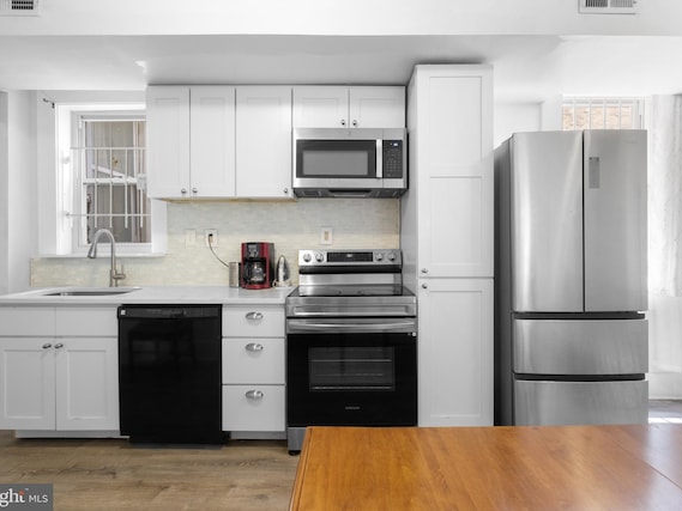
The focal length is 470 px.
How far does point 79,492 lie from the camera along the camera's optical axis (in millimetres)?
2289

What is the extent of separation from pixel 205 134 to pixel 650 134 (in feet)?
10.7

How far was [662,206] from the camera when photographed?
11.2ft

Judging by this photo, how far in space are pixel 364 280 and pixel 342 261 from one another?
21 centimetres

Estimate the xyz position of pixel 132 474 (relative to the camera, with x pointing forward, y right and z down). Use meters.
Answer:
(2.46, -1.09, 1.14)

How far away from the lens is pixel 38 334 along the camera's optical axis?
279 centimetres

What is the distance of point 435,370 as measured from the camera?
105 inches

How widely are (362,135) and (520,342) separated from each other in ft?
5.11

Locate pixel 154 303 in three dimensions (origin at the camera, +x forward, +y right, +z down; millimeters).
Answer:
(2744, -1087, 279)

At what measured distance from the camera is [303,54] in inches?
102

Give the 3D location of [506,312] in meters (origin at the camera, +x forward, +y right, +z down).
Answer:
(2.66, 0.95, 0.33)

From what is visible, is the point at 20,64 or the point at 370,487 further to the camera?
the point at 20,64

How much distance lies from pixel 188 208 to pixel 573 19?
8.82ft

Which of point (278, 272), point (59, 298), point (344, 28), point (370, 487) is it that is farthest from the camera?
point (278, 272)

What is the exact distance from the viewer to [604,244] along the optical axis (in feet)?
8.10

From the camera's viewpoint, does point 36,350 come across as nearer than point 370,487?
No

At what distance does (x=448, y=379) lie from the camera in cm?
266

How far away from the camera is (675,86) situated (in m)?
3.15

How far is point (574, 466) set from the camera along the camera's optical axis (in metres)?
0.90

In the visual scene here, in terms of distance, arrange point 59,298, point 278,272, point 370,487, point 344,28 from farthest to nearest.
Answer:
point 278,272, point 59,298, point 344,28, point 370,487

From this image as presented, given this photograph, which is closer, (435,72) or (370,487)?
(370,487)

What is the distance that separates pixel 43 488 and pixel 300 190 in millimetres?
2094

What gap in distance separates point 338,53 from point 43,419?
2712 mm
